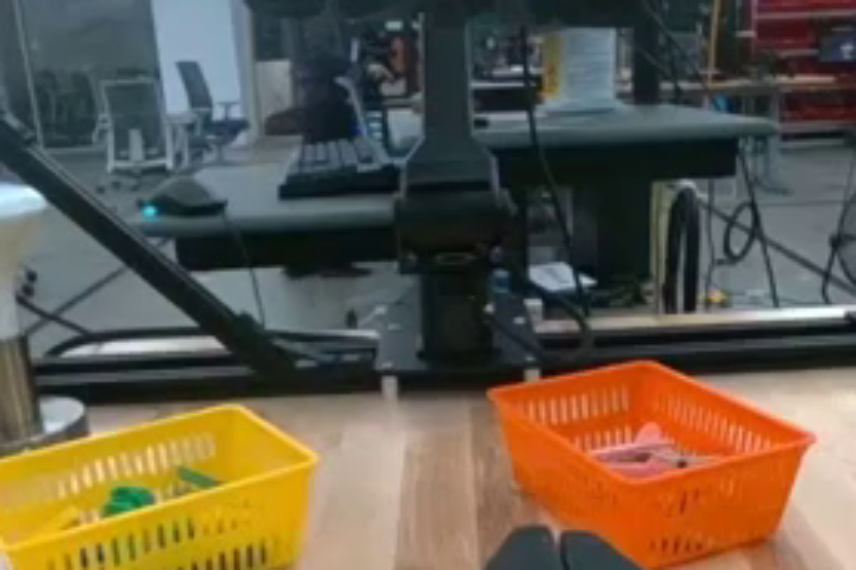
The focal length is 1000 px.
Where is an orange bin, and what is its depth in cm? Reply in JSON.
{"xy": [678, 516], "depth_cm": 47.8}
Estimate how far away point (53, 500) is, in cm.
52.5
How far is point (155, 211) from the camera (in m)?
1.207
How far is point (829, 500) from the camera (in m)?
0.555
